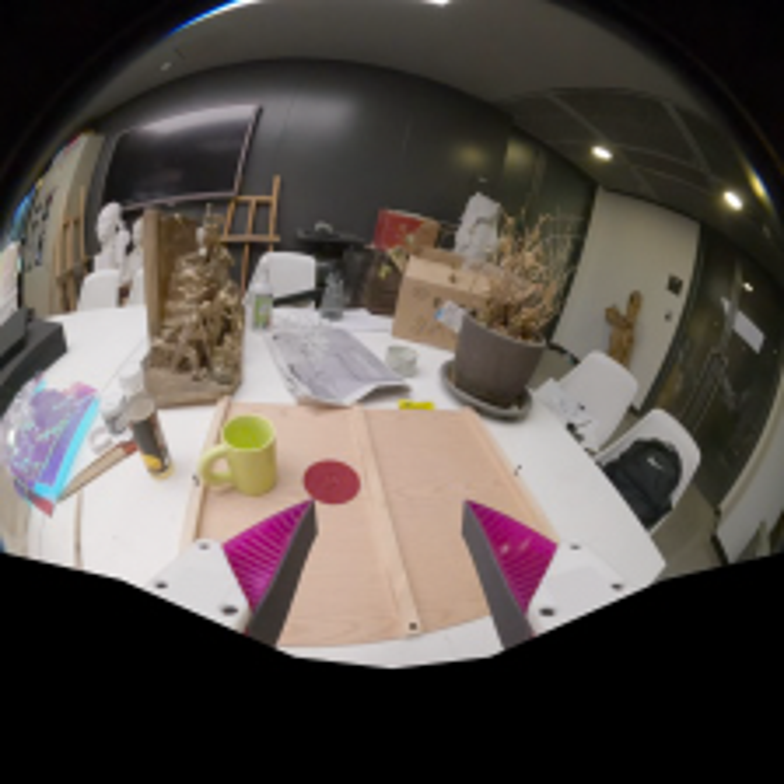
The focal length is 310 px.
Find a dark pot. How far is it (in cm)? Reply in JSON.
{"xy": [495, 369], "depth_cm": 68.0}
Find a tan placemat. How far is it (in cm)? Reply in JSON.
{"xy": [393, 561], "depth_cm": 35.0}
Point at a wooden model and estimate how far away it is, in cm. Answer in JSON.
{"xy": [190, 260], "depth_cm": 57.0}
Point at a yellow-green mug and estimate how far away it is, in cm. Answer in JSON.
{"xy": [246, 470], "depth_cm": 36.7}
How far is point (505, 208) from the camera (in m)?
2.484
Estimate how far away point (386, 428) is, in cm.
60.6
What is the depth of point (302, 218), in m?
2.036
